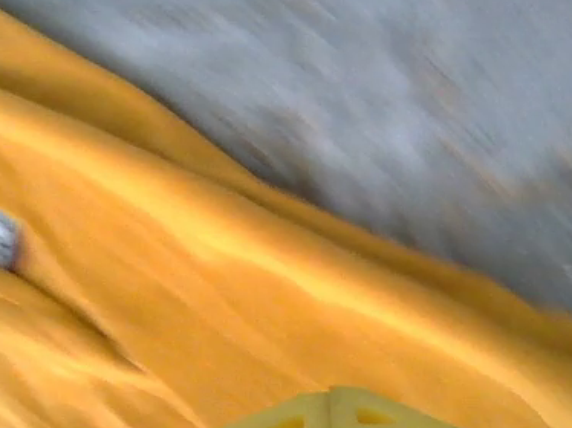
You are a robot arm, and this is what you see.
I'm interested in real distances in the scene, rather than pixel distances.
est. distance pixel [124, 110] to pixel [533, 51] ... 13.5 centimetres.
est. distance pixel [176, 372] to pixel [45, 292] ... 7.6 centimetres.
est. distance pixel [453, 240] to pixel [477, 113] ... 3.5 centimetres.
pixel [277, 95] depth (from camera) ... 18.3 centimetres.
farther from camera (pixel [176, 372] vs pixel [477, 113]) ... Pixel [176, 372].
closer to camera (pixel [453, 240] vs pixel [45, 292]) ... Pixel [453, 240].
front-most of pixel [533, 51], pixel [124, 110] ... Pixel [533, 51].
